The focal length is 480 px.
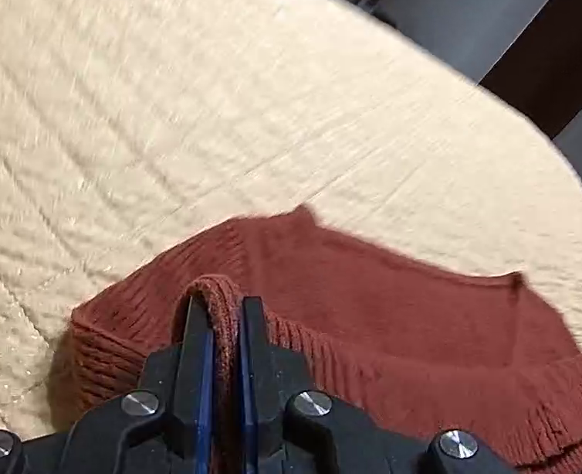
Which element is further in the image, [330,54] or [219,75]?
[330,54]

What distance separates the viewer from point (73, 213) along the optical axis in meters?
0.175

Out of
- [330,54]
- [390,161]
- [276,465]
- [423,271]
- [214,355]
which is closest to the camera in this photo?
[276,465]

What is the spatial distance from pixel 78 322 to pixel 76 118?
10.9 centimetres

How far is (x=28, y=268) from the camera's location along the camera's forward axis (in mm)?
152

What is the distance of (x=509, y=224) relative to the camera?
1.245 ft

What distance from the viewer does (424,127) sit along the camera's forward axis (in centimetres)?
39.1

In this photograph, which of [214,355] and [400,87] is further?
[400,87]

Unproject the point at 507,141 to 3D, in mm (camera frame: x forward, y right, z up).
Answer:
(504, 254, 103)

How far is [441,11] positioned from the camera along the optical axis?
7.943 feet

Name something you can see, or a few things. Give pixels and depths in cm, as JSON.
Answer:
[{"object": "rust-red ribbed knit garment", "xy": [391, 311], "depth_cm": 21.3}]

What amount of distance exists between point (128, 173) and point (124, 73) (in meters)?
0.072

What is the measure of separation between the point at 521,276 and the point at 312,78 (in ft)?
0.690

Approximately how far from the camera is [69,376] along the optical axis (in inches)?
5.57

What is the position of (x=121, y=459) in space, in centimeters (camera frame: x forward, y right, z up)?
(6.5, -2.5, -3.6)

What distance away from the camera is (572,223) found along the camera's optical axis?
480mm

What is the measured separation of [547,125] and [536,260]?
2.908 metres

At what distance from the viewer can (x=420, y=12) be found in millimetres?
2576
